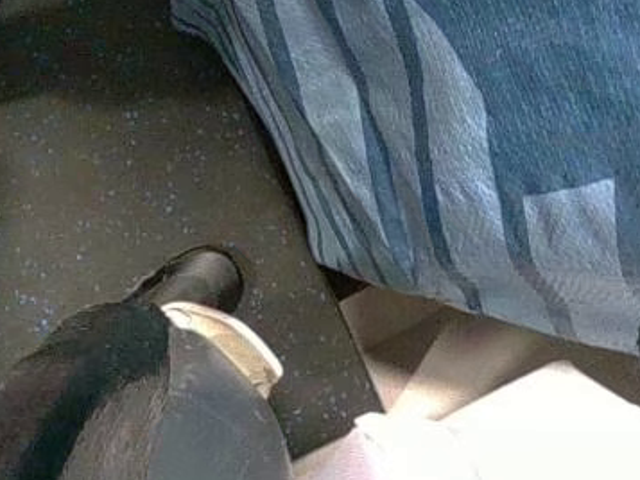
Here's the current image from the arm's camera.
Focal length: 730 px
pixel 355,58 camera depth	31 centimetres
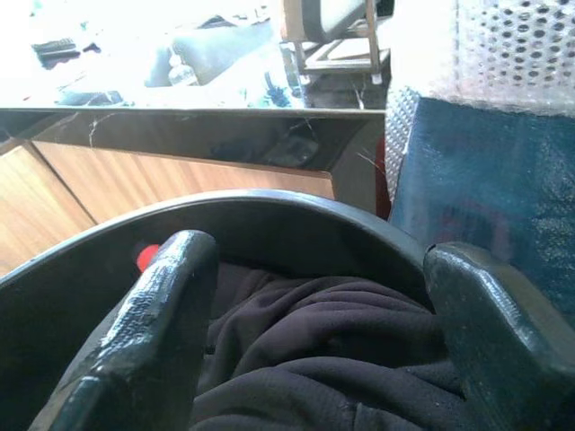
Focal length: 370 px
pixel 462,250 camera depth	9 centimetres
